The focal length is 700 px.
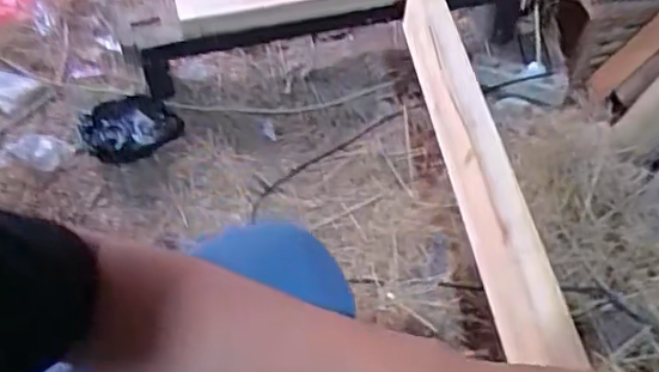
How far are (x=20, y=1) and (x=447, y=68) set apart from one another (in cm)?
97.1

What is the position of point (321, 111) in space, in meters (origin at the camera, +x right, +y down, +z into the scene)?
(-0.016, -0.146, 1.388)

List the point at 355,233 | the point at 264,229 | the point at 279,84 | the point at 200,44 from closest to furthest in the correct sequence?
the point at 264,229
the point at 355,233
the point at 200,44
the point at 279,84

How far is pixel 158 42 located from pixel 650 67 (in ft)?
3.18

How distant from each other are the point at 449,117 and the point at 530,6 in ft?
2.22

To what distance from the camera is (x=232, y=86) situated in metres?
1.44

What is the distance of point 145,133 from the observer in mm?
1269

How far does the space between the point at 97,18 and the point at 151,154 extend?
411 millimetres

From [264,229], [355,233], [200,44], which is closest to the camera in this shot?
[264,229]

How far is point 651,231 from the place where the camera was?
1.10 metres

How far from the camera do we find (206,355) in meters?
0.42

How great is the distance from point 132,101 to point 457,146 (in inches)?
25.70

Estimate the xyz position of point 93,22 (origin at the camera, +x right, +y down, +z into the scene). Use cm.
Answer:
(-49.4, -34.3, 148.8)

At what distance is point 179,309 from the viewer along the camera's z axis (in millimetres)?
428

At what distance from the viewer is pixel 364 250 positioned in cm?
114.9

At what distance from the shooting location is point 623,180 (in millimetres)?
1219

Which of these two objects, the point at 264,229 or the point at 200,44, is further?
the point at 200,44

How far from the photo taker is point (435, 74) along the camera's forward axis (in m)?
1.03

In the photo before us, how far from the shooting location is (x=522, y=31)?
1.63 metres

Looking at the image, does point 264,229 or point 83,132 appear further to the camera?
point 83,132

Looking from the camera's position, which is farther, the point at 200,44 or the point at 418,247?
the point at 200,44

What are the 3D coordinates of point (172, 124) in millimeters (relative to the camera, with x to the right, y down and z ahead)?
(-287, -112, 1296)

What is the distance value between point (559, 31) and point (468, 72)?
75.0 centimetres
